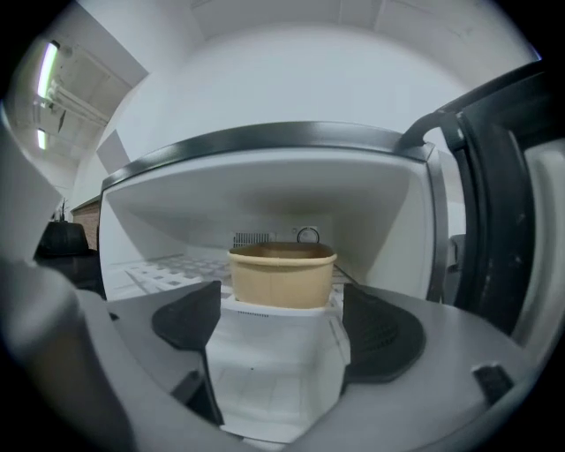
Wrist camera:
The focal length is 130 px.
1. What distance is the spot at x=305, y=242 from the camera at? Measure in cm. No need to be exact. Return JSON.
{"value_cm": 27}
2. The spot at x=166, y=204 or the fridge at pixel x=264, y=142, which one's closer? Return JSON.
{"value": "fridge at pixel x=264, y=142"}
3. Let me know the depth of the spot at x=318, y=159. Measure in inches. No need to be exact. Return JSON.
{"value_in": 3}
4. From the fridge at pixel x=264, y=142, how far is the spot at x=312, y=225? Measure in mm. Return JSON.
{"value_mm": 211}
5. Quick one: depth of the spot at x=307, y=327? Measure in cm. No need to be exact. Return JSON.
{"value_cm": 25}
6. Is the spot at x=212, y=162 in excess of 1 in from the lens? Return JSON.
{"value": true}
